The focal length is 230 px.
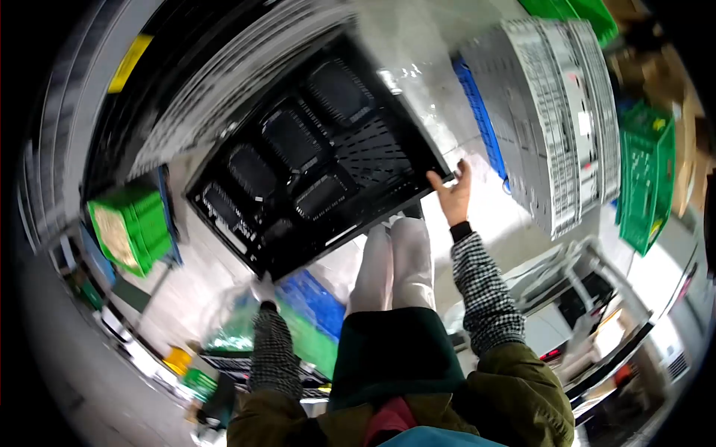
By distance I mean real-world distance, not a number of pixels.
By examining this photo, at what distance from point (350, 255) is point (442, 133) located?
71.7 cm

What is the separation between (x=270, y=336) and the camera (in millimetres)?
429

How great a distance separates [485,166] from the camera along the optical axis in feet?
3.010

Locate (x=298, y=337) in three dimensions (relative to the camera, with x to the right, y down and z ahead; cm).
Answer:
(-31.1, 48.3, 89.3)

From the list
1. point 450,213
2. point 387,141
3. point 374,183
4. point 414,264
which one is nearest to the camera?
point 450,213

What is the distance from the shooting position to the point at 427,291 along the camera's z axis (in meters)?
0.635

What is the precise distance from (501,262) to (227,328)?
1.347 meters

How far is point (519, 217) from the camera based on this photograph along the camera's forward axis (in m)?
1.004

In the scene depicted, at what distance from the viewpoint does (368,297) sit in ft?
2.228

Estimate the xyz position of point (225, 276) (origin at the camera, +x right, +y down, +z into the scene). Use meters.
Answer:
(-0.908, 0.315, 1.220)

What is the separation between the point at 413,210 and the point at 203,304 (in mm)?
1664

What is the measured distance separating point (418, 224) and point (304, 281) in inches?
23.81

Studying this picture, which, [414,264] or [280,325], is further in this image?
[414,264]

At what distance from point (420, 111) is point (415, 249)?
1.773ft

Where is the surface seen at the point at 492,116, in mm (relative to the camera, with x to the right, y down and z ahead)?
(388, -350, 598)

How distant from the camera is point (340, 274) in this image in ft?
3.927

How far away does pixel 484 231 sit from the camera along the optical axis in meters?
1.045

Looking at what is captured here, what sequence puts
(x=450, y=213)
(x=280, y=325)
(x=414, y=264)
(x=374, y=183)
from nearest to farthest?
(x=450, y=213), (x=280, y=325), (x=374, y=183), (x=414, y=264)

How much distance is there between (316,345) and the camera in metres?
0.939

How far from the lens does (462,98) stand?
0.766 meters

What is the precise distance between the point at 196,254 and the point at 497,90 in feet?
5.723

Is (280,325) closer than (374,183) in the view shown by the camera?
Yes
